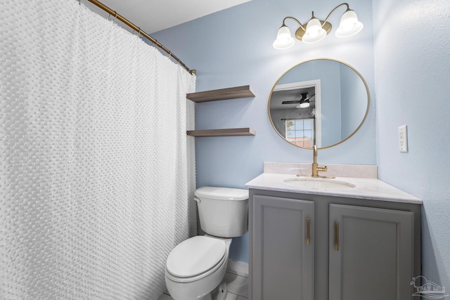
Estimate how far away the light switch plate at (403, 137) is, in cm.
89.3
